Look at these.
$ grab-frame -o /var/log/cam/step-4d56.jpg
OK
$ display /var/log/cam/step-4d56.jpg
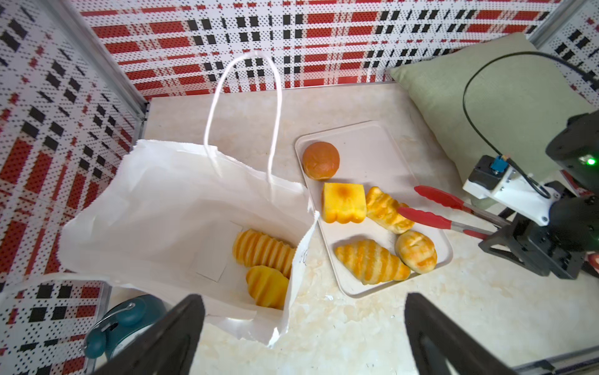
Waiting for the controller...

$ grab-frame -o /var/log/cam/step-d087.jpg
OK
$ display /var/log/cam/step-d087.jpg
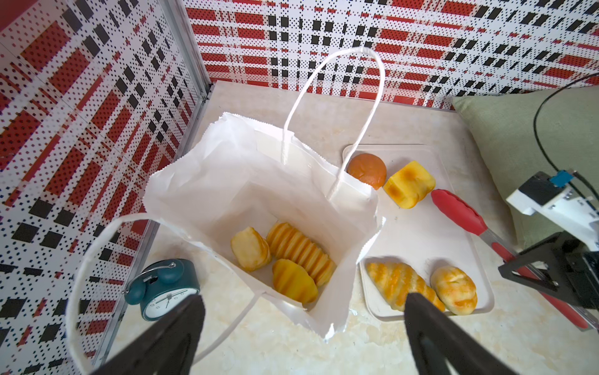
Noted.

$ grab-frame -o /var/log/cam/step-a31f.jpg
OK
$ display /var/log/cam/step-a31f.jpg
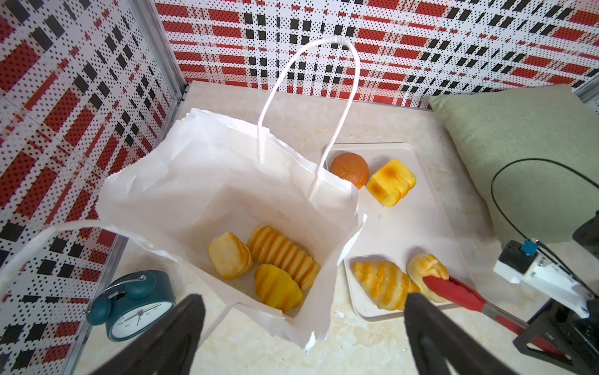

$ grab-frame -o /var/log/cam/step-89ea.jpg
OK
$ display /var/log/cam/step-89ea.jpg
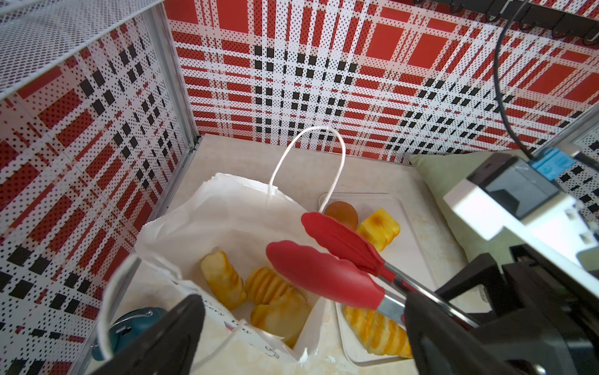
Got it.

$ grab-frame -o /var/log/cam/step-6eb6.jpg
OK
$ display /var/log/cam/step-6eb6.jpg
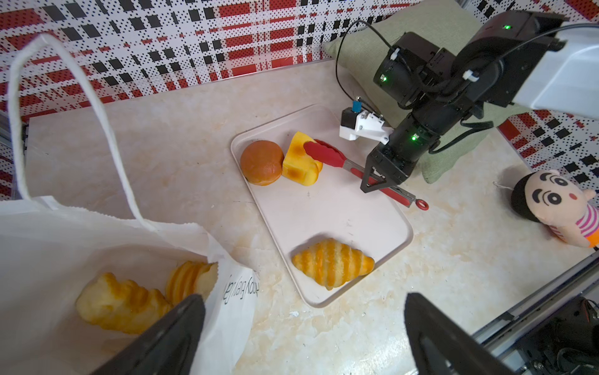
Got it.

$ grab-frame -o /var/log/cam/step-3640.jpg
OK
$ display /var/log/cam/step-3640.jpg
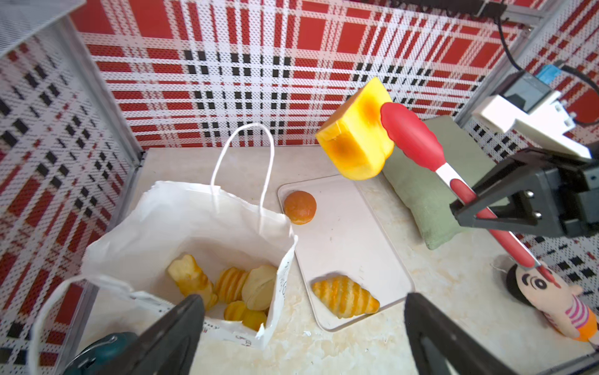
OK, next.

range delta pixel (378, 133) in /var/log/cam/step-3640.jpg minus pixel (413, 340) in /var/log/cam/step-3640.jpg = 14.9 cm.
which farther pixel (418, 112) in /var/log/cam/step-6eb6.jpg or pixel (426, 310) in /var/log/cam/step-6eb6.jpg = Pixel (418, 112) in /var/log/cam/step-6eb6.jpg.
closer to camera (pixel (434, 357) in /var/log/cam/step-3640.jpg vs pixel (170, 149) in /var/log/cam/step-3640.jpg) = Pixel (434, 357) in /var/log/cam/step-3640.jpg.
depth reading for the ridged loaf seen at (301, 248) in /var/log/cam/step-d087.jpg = 40.8 cm.
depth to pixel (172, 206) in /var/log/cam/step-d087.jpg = 23.7 cm.
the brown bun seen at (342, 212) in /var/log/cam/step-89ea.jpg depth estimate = 55.2 cm.
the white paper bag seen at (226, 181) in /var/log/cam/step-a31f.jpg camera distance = 33.9 cm.
